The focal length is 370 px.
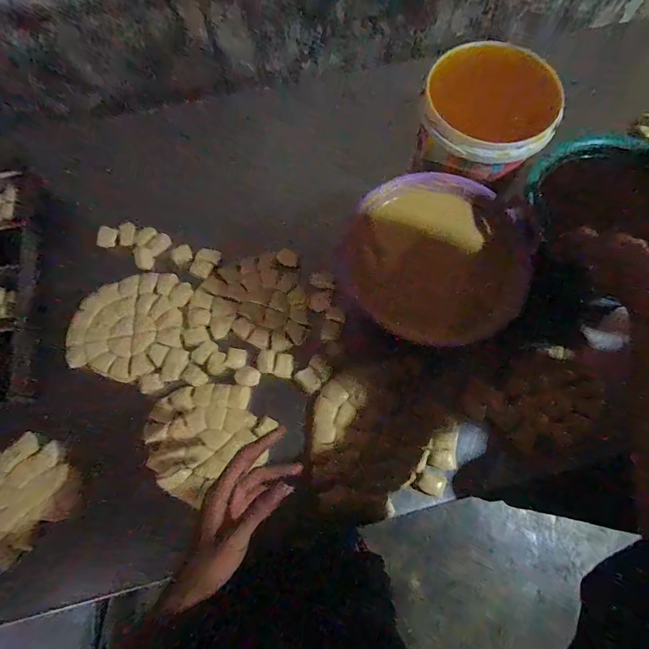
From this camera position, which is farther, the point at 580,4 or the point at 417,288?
the point at 580,4

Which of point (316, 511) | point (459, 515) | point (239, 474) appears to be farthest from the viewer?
point (459, 515)

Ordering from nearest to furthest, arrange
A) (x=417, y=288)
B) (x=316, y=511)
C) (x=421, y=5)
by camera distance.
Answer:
(x=316, y=511), (x=417, y=288), (x=421, y=5)

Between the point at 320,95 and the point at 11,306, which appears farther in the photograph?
the point at 320,95

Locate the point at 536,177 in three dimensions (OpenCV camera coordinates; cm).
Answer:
(34.0, -23.3, 59.7)

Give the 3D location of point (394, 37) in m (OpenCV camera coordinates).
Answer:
(0.200, -0.801, 1.090)

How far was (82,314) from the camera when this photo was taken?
2.150ft

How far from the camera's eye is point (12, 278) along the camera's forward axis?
672 millimetres

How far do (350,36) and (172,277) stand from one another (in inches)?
34.01

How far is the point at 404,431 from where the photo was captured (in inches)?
22.44

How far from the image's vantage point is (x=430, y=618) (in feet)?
3.743

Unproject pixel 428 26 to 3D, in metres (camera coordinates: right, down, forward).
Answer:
(0.295, -0.831, 1.084)

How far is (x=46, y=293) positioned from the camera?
26.93 inches

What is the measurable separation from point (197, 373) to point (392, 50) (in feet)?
3.550

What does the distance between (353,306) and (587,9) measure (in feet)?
4.112

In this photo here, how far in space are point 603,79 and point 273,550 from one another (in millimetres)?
1763

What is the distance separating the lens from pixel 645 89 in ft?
4.176

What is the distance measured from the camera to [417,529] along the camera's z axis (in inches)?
54.35

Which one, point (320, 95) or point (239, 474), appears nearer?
point (239, 474)

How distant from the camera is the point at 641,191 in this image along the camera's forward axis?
552 millimetres

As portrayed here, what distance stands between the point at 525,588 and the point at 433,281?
3.888ft

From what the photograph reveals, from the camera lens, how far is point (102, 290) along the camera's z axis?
672 mm

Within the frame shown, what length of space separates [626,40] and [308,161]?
1.097 m
